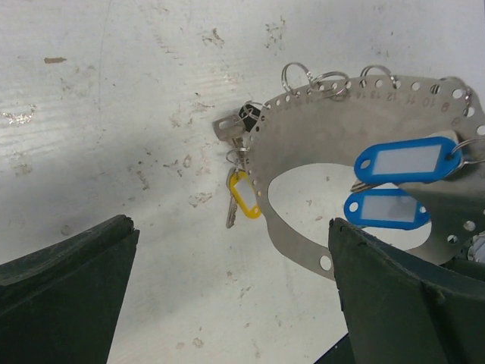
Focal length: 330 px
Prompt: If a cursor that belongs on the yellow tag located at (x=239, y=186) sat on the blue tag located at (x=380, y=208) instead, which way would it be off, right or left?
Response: right

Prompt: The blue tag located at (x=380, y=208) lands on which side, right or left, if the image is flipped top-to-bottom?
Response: right

